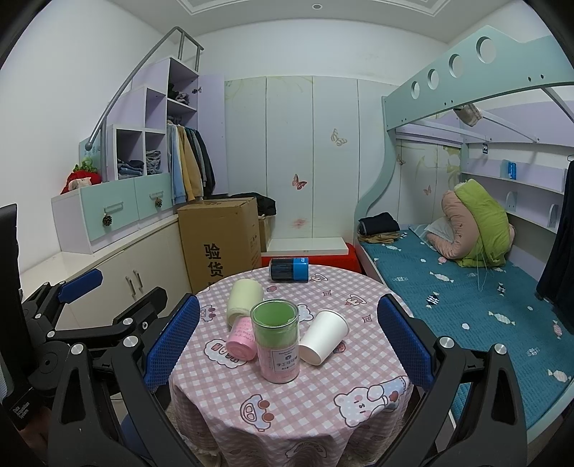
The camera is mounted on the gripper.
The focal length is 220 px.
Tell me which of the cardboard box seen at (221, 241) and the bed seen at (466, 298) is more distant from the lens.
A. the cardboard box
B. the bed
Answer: A
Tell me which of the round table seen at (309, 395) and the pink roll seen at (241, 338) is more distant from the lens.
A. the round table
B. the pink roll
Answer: B
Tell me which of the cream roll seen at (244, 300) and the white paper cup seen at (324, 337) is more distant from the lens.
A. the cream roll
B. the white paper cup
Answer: A
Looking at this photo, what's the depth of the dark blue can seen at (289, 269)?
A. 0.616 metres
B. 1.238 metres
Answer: A
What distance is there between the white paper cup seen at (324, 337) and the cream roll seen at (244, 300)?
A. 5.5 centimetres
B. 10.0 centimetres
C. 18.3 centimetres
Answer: C
